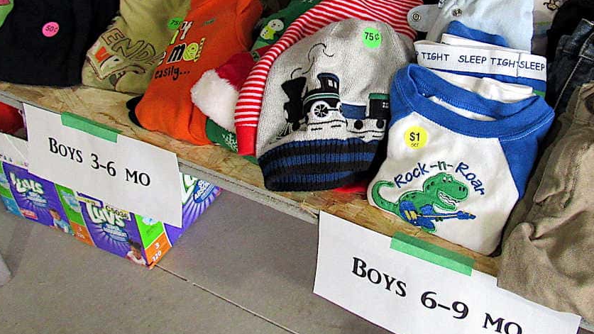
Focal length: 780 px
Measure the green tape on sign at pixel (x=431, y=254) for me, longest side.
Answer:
Roughly 9 cm.
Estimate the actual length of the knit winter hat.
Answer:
Roughly 21 cm.
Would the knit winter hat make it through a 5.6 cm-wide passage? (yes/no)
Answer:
No.
